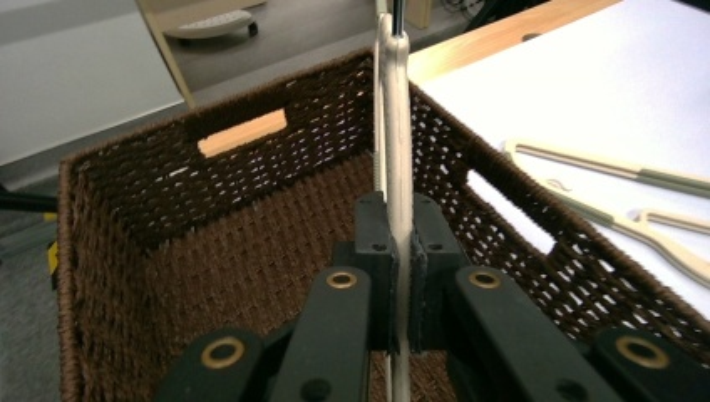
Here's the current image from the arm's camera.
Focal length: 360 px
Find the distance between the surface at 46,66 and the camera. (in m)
1.044 m
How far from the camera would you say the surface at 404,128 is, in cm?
8.3 cm
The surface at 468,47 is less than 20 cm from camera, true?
nope
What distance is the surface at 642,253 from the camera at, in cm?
32.3 cm
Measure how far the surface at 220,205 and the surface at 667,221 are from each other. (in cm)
42.5 cm
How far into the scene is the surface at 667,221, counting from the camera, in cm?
34.1 cm
